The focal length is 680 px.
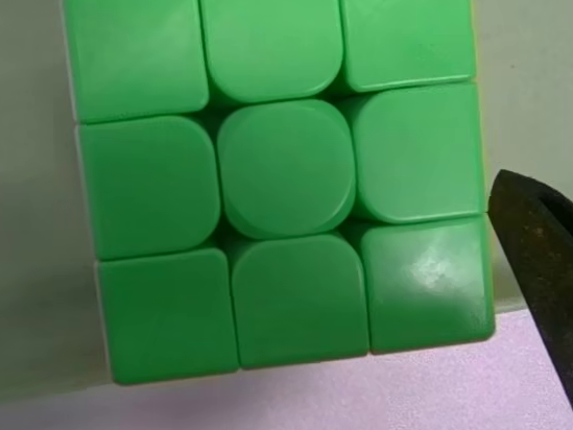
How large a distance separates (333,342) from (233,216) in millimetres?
23

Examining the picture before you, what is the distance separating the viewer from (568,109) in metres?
0.166

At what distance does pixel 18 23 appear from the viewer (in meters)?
0.140

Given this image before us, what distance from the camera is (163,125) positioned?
0.306 ft

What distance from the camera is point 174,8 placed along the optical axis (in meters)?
0.092

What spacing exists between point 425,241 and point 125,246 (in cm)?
4.3

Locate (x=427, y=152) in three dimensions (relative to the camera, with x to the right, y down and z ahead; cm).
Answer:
(2.0, -0.9, 10.1)

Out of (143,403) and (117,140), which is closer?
(117,140)

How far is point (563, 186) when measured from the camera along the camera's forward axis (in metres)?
0.168

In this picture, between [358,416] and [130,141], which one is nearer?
[130,141]

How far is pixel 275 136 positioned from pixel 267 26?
15 mm

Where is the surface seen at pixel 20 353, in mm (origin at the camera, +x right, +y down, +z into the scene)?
(-62, 32, 150)

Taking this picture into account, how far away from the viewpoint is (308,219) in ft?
0.323

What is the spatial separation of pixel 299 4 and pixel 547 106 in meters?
0.090

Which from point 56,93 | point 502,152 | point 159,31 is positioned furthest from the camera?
point 502,152

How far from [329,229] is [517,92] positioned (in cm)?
8.4

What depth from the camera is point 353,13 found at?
97 millimetres

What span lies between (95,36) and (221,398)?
0.100 meters

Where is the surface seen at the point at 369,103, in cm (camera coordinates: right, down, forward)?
(1.1, -1.6, 9.9)

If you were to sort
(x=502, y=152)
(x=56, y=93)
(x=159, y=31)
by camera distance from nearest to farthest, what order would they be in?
(x=159, y=31) → (x=56, y=93) → (x=502, y=152)

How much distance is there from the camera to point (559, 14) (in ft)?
0.533

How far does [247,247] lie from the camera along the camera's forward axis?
9.7 centimetres

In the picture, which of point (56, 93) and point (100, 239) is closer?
point (100, 239)
